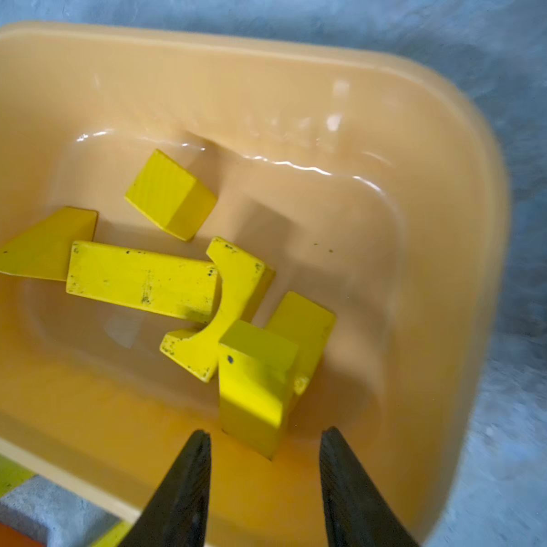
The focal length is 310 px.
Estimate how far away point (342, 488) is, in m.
0.071
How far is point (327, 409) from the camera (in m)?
0.152
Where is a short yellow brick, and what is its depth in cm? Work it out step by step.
Pixel: (142, 280)
Edges: (137, 308), (147, 252)
Size in pixels = sqrt((147 - 137)^2 + (308 - 252)^2) = 57 px
Physical size ≈ 2.7 cm
Distance from the camera = focal length * physical size / size in pixels = 310 * 2.7 / 57 = 14.7 cm
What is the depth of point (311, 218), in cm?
16.2
